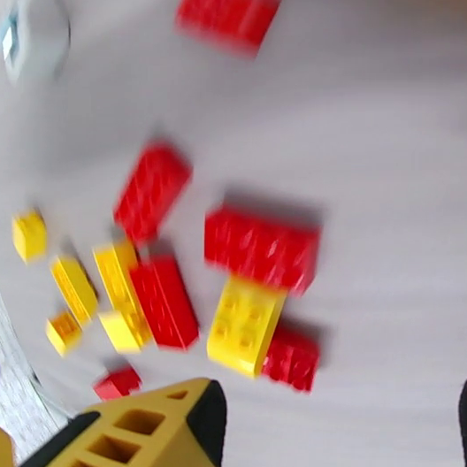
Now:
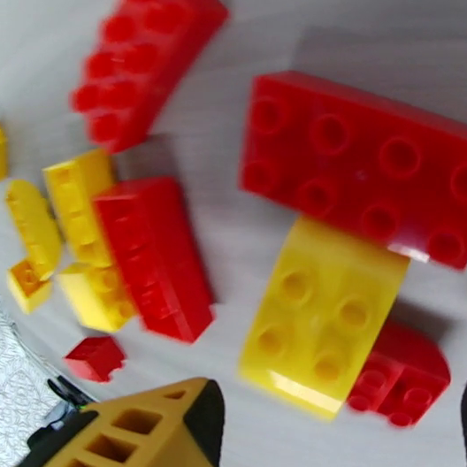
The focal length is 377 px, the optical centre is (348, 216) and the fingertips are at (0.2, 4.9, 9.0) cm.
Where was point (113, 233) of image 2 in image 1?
[138, 289]
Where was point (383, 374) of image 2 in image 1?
[282, 354]
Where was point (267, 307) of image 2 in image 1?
[218, 317]
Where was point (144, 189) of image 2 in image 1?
[157, 263]
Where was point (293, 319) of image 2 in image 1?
[229, 322]
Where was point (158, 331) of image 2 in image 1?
[166, 344]
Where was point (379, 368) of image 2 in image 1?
[280, 351]
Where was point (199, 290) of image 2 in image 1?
[189, 320]
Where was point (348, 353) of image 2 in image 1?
[253, 336]
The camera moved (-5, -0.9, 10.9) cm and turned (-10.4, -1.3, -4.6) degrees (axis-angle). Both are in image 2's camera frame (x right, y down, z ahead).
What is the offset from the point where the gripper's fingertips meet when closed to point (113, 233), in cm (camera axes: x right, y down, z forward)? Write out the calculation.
In image 1: (138, 289)
Lens distortion: too large to triangulate
Estimated depth ≈ 12.1 cm
Right of the camera ≈ -9.0 cm
Down from the camera ≈ 0.6 cm
Offset = (right, down, depth) - fingertips = (-9.0, 0.6, 12.1) - (0.2, 4.9, 9.0) = (-9.2, -4.3, 3.1) cm
Is that point where the fingertips would close? no
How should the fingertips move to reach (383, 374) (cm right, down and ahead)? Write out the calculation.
In image 1: (282, 354)
Lens distortion: small
Corrected for the turn = (282, 354) rotated by (10.4, 1.3, 4.6) degrees = (286, 275)
Disparity in y = 275 - 374 = -99 px
Pixels from centre = 275 - 216 = 59 px
Depth = (focal length × move down - pixels from centre × move ahead) / disparity = (377 × (-0.9) - 59 × 10.9) / (-99) = (-339.3 - 643.1) / (-99) = -982.4 / (-99) = 9.9 cm
Right of the camera ≈ 1.0 cm
Down from the camera ≈ 4.5 cm
Offset = (right, down, depth) - fingertips = (1.0, 4.5, 9.9) - (0.2, 4.9, 9.0) = (0.8, -0.4, 0.9) cm
Is that point where the fingertips would close? maybe
